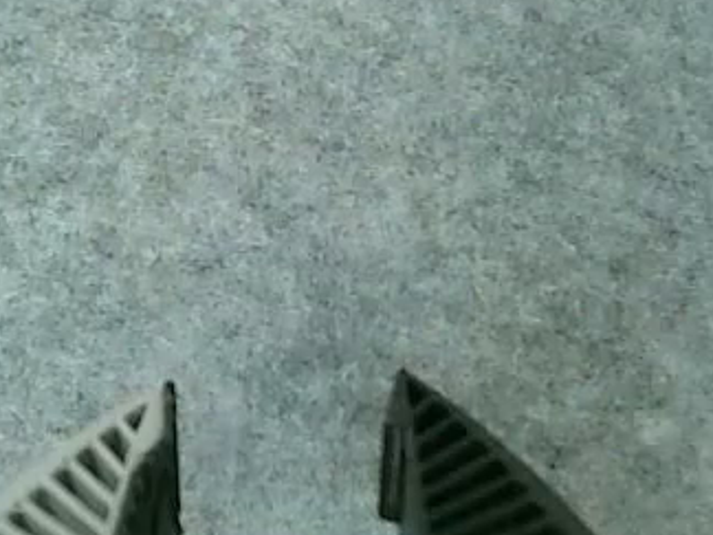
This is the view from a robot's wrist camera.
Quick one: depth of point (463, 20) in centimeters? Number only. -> 21.0
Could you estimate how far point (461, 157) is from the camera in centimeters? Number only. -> 20.5
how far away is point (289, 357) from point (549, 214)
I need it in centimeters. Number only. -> 6.1
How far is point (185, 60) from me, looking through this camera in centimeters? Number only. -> 19.7
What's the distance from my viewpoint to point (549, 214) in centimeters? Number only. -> 20.7
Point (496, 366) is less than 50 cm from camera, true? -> yep
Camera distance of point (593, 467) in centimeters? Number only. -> 20.7
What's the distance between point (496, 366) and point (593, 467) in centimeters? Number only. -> 2.9
